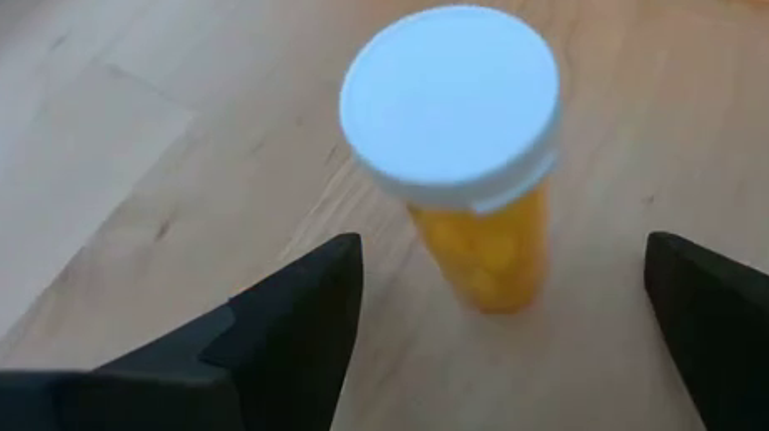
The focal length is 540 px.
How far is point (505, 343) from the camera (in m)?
0.106
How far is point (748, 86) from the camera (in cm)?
12.7
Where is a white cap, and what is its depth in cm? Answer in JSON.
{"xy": [453, 144], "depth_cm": 5.9}
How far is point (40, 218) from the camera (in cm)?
13.7
